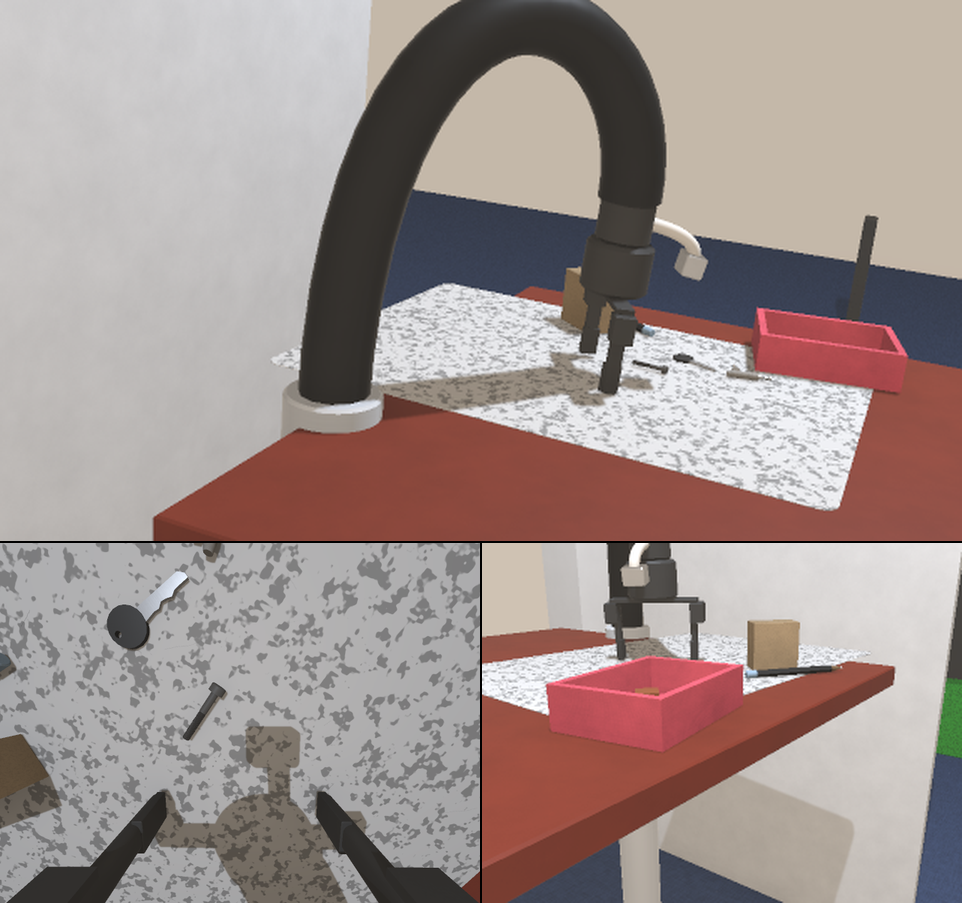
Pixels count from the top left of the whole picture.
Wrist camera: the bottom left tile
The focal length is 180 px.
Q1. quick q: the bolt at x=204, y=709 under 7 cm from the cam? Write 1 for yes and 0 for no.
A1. 0

